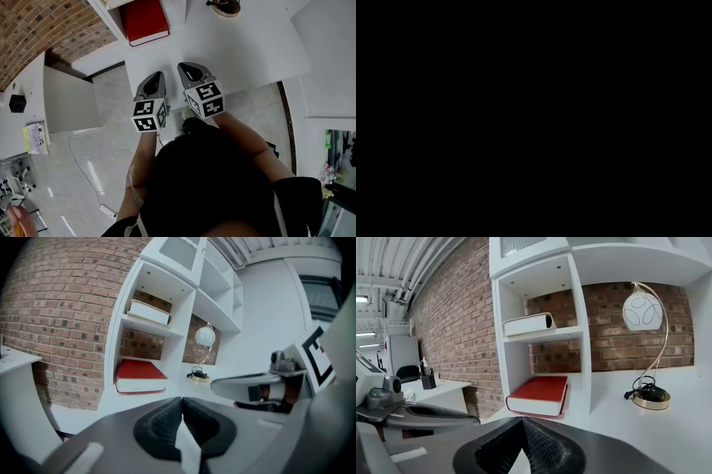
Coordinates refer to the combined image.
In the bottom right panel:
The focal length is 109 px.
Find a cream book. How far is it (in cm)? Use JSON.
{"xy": [529, 324], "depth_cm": 30.9}
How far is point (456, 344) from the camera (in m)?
0.99
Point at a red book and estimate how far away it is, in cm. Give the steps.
Pixel: (541, 392)
Opposite edges: (508, 396), (564, 396)
Size in the image = 564 - 508 = 56 px
True size ~ 17.3 cm
Distance = focal length * true size / size in the image = 109 * 17.3 / 56 = 33.7 cm
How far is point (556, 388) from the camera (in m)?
0.37
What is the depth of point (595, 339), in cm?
49.6
